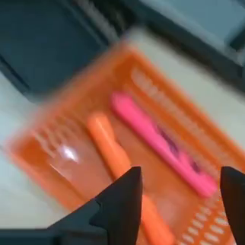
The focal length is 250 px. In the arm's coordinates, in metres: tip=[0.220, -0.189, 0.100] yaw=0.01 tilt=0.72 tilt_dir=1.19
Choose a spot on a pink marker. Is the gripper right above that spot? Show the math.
Pink marker: at (157, 142)
Spot straight below the gripper: (128, 190)
Offset right in the picture ≈ 0.020 m
Offset up in the picture ≈ 0.040 m
Picture right, in the arm's axes = (cos(yaw), sin(yaw)) = (cos(0.01), sin(0.01)) = (1.000, 0.010)
Picture up, in the arm's axes = (-sin(yaw), cos(yaw)) = (-0.010, 1.000)
Move = offset right × picture right + offset up × picture up = 0.020 × (1.000, 0.010) + 0.040 × (-0.010, 1.000) = (0.020, 0.040) m
New position = tip + move = (0.220, -0.189) + (0.020, 0.040) = (0.240, -0.149) m
Distance to move = √(0.020² + 0.040²) = 0.045 m
Lined up (within 0.02 m)? 0.045 ≥ 0.02, so no
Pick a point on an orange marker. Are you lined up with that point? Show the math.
Orange marker: at (116, 158)
Spot straight below the gripper: (128, 190)
Offset right in the picture ≈ -0.015 m
Offset up in the picture ≈ 0.023 m
Picture right, in the arm's axes = (cos(yaw), sin(yaw)) = (cos(0.01), sin(0.01)) = (1.000, 0.010)
Picture up, in the arm's axes = (-sin(yaw), cos(yaw)) = (-0.010, 1.000)
Move = offset right × picture right + offset up × picture up = -0.015 × (1.000, 0.010) + 0.023 × (-0.010, 1.000) = (-0.015, 0.023) m
New position = tip + move = (0.220, -0.189) + (-0.015, 0.023) = (0.205, -0.166) m
Distance to move = √((-0.015)² + 0.023²) = 0.027 m
Lined up (within 0.02 m)? 0.027 ≥ 0.02, so no
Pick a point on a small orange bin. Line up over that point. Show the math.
Small orange bin: at (65, 138)
Spot straight below the gripper: (128, 190)
Offset right in the picture ≈ -0.054 m
Offset up in the picture ≈ 0.036 m
Picture right, in the arm's axes = (cos(yaw), sin(yaw)) = (cos(0.01), sin(0.01)) = (1.000, 0.010)
Picture up, in the arm's axes = (-sin(yaw), cos(yaw)) = (-0.010, 1.000)
Move = offset right × picture right + offset up × picture up = -0.054 × (1.000, 0.010) + 0.036 × (-0.010, 1.000) = (-0.054, 0.035) m
New position = tip + move = (0.220, -0.189) + (-0.054, 0.035) = (0.166, -0.154) m
Distance to move = √((-0.054)² + 0.035²) = 0.064 m
Lined up before the move (within 0.02 m)? 0.064 ≥ 0.02, so no
